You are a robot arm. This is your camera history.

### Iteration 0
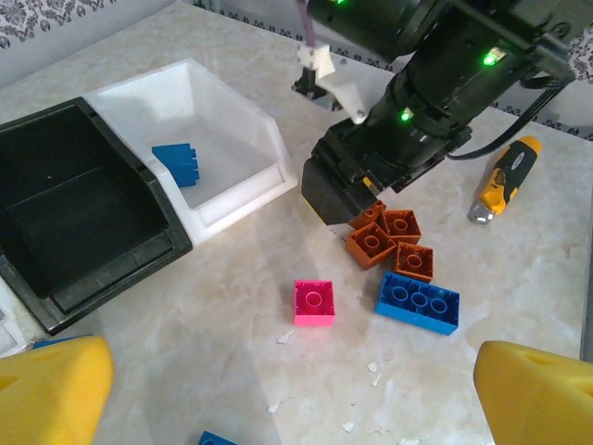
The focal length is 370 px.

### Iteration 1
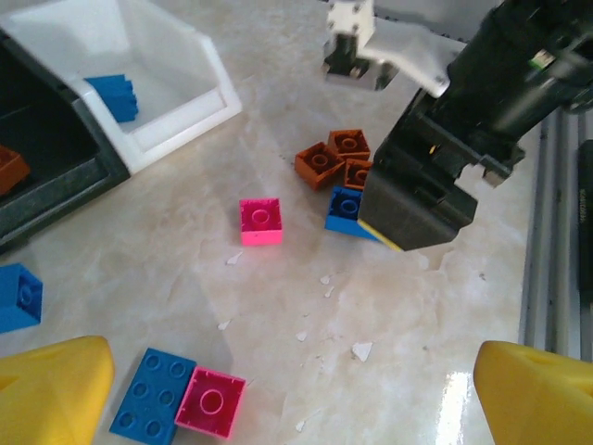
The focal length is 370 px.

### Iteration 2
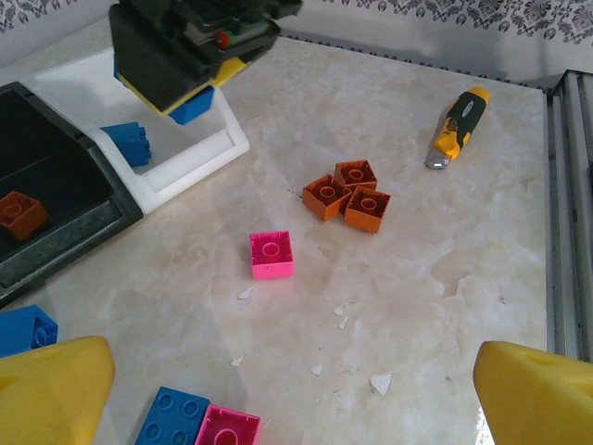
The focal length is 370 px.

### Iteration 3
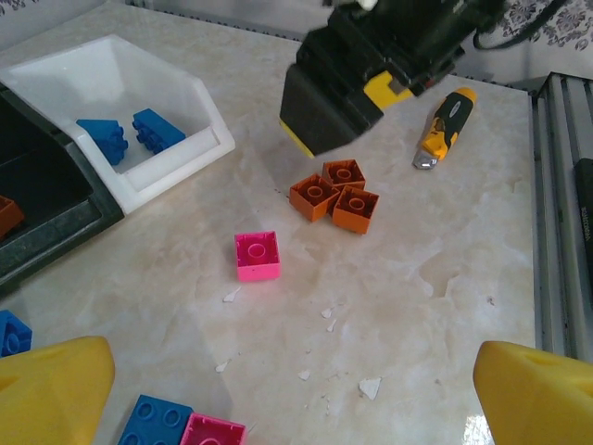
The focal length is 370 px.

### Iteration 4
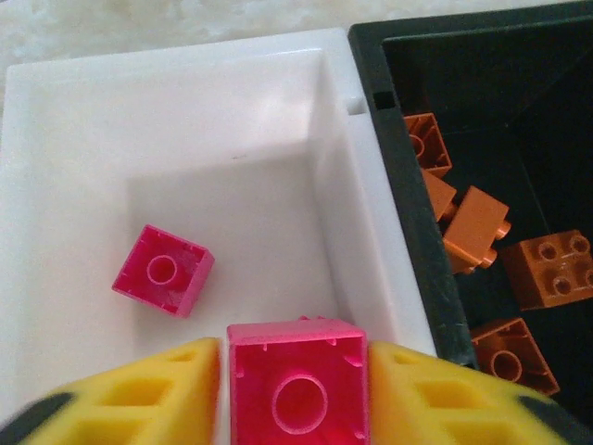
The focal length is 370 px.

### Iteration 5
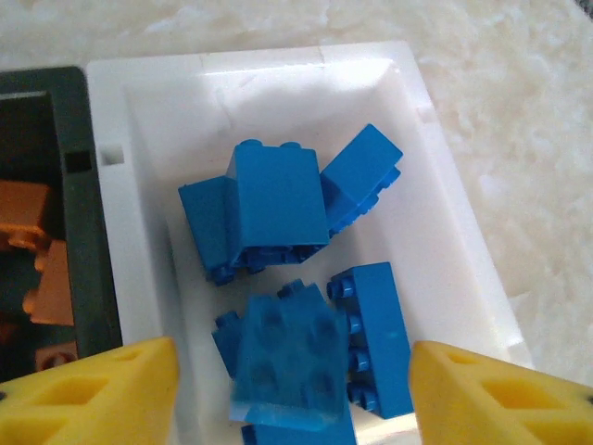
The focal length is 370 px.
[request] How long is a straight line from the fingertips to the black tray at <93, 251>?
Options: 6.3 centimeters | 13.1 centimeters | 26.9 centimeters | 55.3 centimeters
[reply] 6.3 centimeters
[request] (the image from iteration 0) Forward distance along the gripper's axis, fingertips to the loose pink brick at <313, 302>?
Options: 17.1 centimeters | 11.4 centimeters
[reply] 17.1 centimeters
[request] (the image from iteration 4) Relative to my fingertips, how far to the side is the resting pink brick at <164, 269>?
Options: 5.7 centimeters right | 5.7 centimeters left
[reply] 5.7 centimeters left
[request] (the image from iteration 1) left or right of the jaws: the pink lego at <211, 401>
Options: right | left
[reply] left
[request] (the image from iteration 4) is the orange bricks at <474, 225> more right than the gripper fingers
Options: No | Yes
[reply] Yes
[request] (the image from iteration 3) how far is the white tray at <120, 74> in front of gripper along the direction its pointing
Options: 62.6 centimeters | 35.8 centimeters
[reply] 35.8 centimeters
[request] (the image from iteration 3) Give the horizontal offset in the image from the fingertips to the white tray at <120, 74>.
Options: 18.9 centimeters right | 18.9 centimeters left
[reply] 18.9 centimeters left
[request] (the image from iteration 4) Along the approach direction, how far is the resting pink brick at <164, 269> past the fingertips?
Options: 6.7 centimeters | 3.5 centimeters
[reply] 6.7 centimeters
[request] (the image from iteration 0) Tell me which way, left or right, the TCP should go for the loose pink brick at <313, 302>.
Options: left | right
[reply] right
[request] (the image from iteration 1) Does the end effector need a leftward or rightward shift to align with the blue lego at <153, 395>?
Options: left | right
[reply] left
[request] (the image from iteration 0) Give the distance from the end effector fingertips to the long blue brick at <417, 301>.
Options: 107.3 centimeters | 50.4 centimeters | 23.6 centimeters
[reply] 23.6 centimeters
